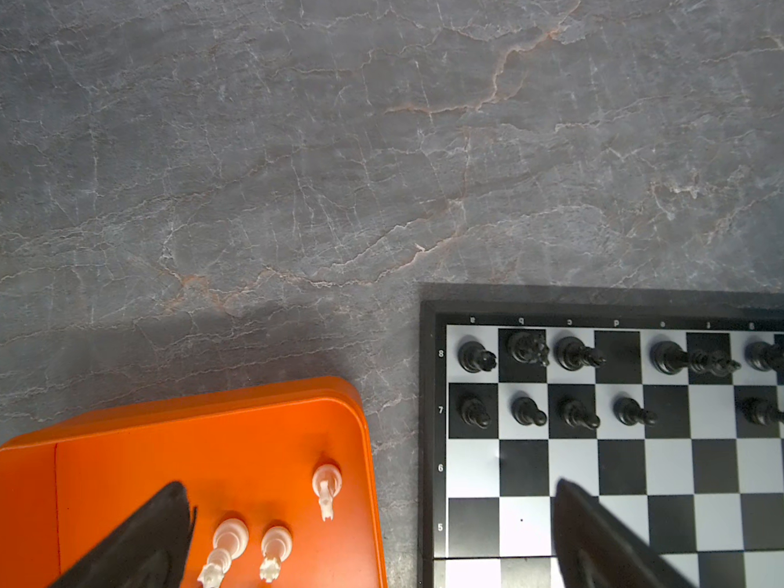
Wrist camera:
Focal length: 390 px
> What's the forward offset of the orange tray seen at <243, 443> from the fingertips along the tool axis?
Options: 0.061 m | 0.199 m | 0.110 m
0.110 m
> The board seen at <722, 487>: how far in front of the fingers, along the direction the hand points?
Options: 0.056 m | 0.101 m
0.101 m
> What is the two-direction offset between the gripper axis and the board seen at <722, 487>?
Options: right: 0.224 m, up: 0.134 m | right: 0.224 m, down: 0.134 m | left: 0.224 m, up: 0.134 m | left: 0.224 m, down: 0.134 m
right: 0.224 m, down: 0.134 m
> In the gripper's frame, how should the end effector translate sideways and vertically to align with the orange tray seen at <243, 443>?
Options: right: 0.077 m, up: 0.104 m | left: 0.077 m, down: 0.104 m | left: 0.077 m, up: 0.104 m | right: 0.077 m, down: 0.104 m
left: 0.077 m, down: 0.104 m
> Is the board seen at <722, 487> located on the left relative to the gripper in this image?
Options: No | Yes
No
